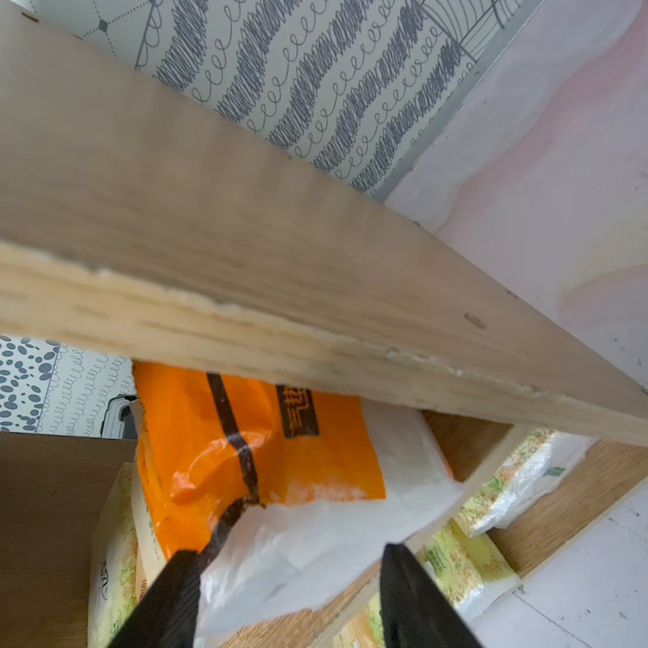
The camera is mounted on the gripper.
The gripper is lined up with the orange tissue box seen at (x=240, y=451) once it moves 0.5 in to the left and 0.6 in up.
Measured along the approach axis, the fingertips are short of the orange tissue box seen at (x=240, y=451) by 0.9 in.
